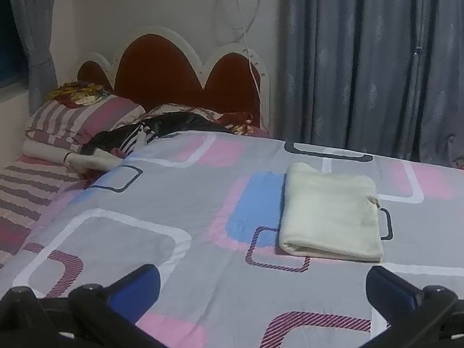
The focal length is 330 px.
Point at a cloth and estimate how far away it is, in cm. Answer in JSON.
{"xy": [331, 214], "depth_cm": 62.2}
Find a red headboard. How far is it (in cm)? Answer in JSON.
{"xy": [179, 73], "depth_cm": 176.6}
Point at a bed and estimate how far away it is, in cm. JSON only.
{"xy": [193, 200], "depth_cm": 69.1}
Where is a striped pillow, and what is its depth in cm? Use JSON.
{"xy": [84, 119], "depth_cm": 147.6}
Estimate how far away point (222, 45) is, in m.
1.684
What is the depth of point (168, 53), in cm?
173.1
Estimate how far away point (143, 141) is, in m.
1.239
